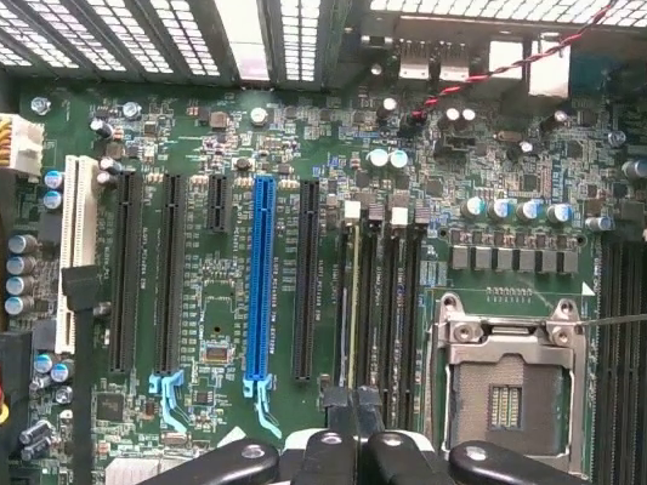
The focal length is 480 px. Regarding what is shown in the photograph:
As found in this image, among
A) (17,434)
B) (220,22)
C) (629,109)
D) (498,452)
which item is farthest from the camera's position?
(629,109)

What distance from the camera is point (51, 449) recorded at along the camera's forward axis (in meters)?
0.216

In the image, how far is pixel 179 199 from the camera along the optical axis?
211mm

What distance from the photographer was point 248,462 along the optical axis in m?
0.096

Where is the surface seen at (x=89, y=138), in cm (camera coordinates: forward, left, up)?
(21.8, 10.8, 4.8)

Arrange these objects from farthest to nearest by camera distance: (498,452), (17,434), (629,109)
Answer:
(629,109) → (17,434) → (498,452)

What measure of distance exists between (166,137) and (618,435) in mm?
254

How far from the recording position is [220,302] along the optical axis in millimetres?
220

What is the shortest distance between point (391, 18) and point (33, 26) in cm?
13.3

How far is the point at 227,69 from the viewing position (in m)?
0.202

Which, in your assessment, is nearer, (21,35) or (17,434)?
(21,35)

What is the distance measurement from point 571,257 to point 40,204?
9.70 inches

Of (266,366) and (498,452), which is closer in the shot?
(498,452)

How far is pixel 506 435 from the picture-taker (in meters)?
0.221

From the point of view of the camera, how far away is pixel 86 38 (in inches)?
6.91

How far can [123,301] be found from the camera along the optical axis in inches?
8.18

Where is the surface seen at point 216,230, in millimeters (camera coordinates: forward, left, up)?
(210, 47, 5)

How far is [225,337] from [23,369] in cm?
8.9

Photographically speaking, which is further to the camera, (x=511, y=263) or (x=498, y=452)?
(x=511, y=263)

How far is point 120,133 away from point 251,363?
121 millimetres

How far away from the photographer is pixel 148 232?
8.62 inches

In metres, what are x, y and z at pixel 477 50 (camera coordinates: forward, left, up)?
(0.211, -0.068, 0.085)

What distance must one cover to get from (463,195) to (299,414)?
0.418 feet
